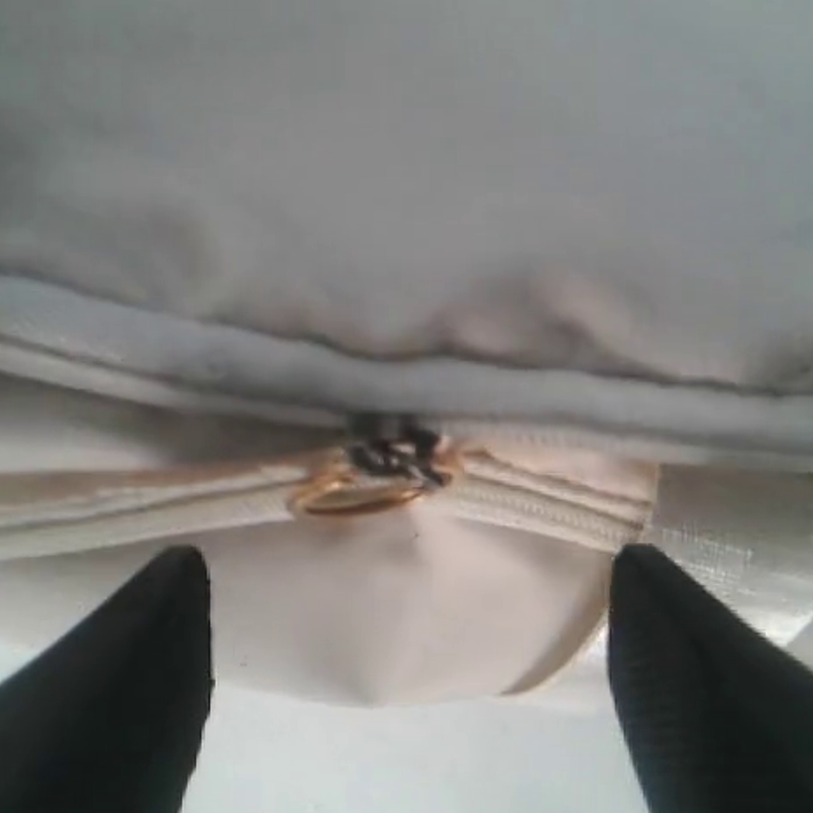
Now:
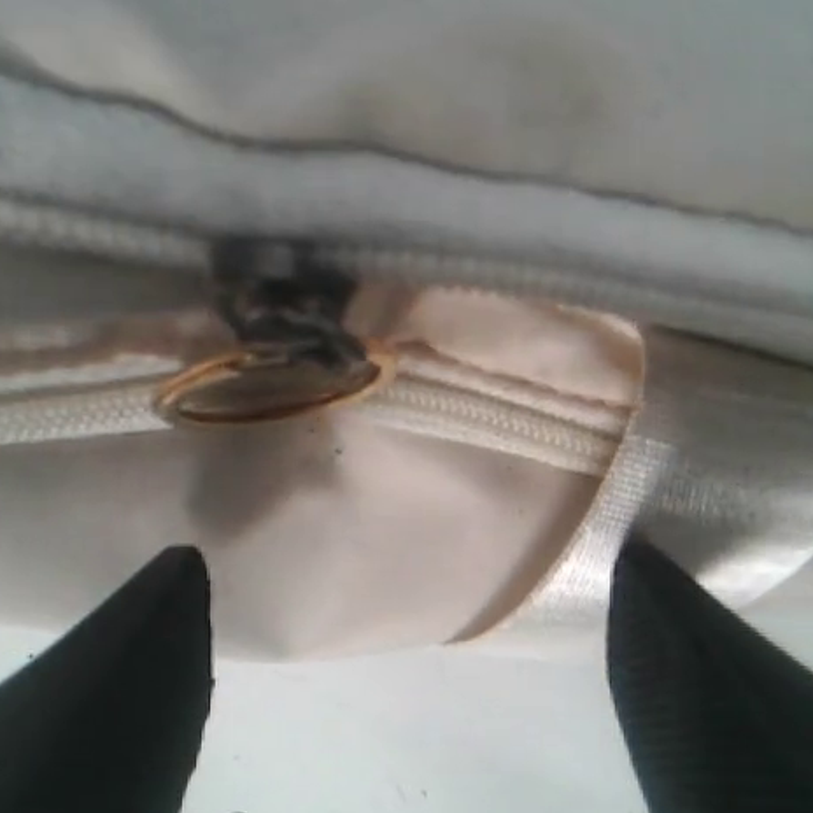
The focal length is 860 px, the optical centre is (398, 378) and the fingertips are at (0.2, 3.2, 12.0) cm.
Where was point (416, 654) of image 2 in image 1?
[480, 706]
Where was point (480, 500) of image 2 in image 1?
[531, 575]
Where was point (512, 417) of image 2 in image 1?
[555, 509]
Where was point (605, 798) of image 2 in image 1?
out of view
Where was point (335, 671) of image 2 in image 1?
[412, 724]
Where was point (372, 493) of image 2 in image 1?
[442, 568]
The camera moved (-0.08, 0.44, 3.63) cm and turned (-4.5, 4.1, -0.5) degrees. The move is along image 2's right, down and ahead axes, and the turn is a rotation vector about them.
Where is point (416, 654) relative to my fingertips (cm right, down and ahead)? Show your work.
In image 1: (480, 706)
Lens distortion: small, but the shift is too small to rely on once the turn is undone
Depth ≈ 28.0 cm
Right of the camera = (x − centre x) × depth / focal length = (416 − 398) × 28.0 / 860 = 0.6 cm
Down from the camera = (y − centre y) × depth / focal length = (654 − 378) × 28.0 / 860 = 9.0 cm
From the fingertips = (right, down, depth) − fingertips = (0.6, 9.0, 28.0) − (0.2, 3.2, 12.0) = (0.4, 5.8, 16.0) cm
Between the fingers? no
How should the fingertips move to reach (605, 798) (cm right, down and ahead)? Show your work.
In image 1: out of view, so can't triangulate
Depth ≈ 30.3 cm
Right of the camera ≈ 7.2 cm
Down from the camera ≈ 14.6 cm
From the fingertips = (right, down, depth) − fingertips = (7.2, 14.6, 30.3) − (0.2, 3.2, 12.0) = (7.0, 11.4, 18.3) cm
Between the fingers? no
